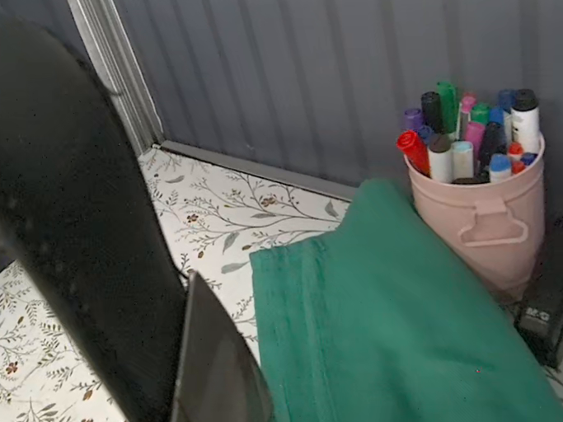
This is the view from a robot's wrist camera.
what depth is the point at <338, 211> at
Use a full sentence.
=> The range from the camera to the point at <338, 211> is 60.4 centimetres.
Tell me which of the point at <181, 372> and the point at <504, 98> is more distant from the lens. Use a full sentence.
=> Seen from the camera, of the point at <181, 372> and the point at <504, 98> the further one is the point at <504, 98>.
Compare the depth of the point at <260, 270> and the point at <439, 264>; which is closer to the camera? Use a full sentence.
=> Of the point at <260, 270> and the point at <439, 264>, the lower depth value goes to the point at <439, 264>.
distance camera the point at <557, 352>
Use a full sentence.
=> The distance between the camera and the point at <557, 352> comes out to 42.6 centimetres.
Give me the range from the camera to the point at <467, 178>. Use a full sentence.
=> The range from the camera to the point at <467, 178> is 42.3 centimetres.
